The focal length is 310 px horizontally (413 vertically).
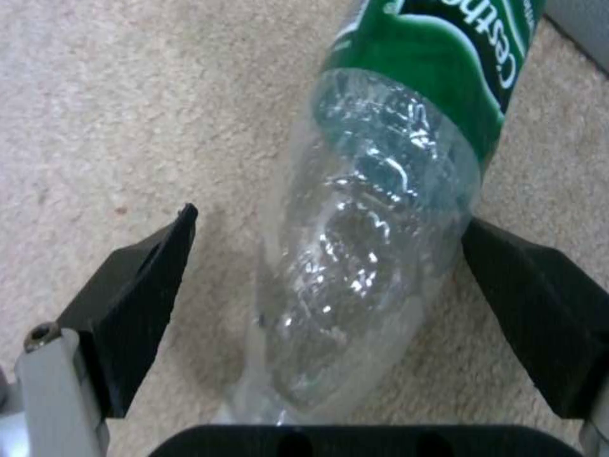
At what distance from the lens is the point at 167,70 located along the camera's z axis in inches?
5.54

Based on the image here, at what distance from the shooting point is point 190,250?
12.5 cm

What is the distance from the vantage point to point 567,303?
0.240 ft

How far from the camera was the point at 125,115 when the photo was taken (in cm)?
13.7

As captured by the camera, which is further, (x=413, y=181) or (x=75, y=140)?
(x=75, y=140)

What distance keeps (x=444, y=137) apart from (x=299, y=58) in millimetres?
83

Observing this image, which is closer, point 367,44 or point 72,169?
point 367,44

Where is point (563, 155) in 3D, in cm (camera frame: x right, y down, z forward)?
(10.9, -2.3, 12.8)

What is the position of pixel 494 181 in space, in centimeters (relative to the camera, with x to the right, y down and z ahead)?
(7.9, -1.5, 12.7)

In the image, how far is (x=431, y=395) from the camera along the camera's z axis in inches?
4.44

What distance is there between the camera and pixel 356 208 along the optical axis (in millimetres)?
80

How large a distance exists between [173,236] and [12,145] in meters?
0.095

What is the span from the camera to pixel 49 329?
0.069 m

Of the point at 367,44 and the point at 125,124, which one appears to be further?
the point at 125,124

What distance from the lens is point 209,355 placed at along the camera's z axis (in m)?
0.118

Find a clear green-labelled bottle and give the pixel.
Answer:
[368, 242]

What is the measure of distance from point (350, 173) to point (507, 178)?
8.6 centimetres

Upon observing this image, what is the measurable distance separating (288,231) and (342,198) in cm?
1.7
